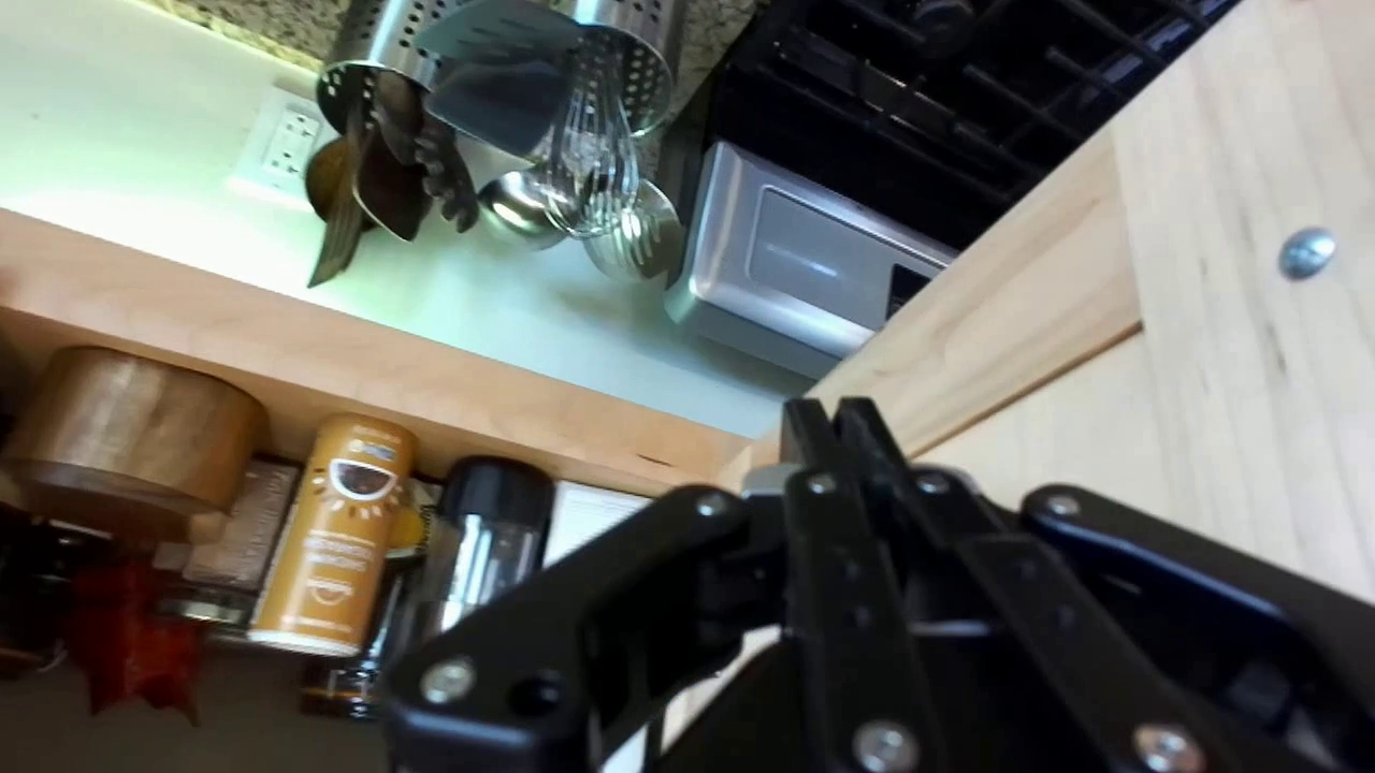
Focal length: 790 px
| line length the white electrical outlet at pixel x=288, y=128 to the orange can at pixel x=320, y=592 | 21 in |
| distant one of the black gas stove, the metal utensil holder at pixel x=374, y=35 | the black gas stove |
